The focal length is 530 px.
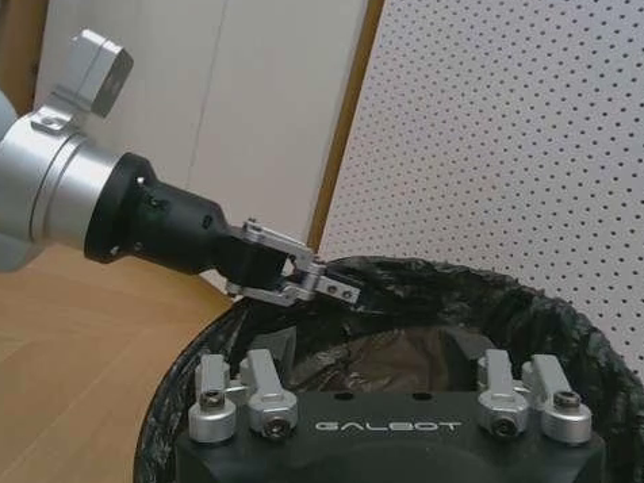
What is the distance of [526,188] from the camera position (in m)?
0.61

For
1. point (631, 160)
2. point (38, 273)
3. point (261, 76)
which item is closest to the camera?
point (631, 160)

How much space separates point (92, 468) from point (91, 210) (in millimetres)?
469

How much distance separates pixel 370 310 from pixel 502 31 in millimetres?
474

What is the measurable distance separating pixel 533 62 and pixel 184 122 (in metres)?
0.79

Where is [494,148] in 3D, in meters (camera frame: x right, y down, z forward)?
(0.215, -0.116, 0.646)

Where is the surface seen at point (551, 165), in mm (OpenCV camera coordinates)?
(264, -87, 593)

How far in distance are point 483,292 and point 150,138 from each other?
1130 mm

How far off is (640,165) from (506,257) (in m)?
0.18

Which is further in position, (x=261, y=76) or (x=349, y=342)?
(x=261, y=76)

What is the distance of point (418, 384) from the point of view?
0.34m

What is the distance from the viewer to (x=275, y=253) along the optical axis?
29.7 centimetres

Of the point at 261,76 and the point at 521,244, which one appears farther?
the point at 261,76

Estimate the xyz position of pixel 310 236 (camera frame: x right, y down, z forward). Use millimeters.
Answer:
(-19, -9, 895)

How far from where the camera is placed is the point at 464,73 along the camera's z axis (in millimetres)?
680

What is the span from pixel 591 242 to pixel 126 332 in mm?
785

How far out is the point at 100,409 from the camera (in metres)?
0.75

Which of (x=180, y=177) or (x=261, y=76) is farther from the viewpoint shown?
(x=180, y=177)

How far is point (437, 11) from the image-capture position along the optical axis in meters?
0.71

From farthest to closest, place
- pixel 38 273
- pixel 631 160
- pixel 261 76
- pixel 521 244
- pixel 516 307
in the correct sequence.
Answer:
pixel 38 273 → pixel 261 76 → pixel 521 244 → pixel 631 160 → pixel 516 307

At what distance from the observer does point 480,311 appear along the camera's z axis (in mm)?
315

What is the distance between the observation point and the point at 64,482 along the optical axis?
60.6 centimetres

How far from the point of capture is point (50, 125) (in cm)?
29.2
